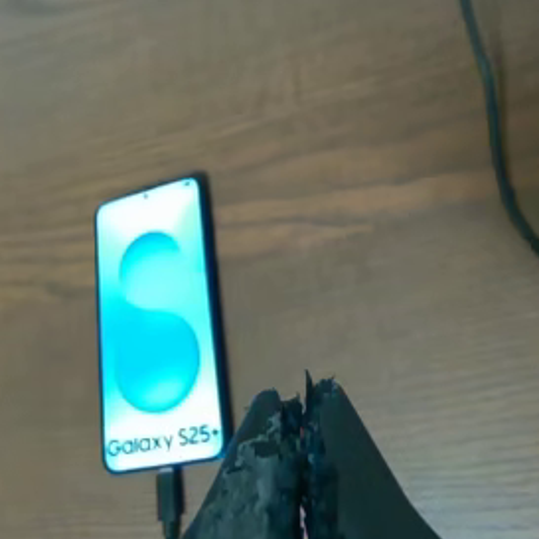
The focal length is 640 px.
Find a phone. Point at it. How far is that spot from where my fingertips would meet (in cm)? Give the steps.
Where the fingertips would meet: pixel (276, 445), depth ≈ 9.5 cm
Phone: pixel (162, 380), depth ≈ 34.5 cm
Forward = object depth - fingertip depth = 34.5 - 9.5 = 25.0 cm
Right of the fingertips ≈ -6.2 cm
Down from the fingertips ≈ 5.7 cm
Total distance = √(forward² + right² + down²) = √(25.0² + (-6.2)² + 5.7²) = 26.4 cm
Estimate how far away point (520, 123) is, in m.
0.326
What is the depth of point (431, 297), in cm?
31.6
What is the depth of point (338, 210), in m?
0.348
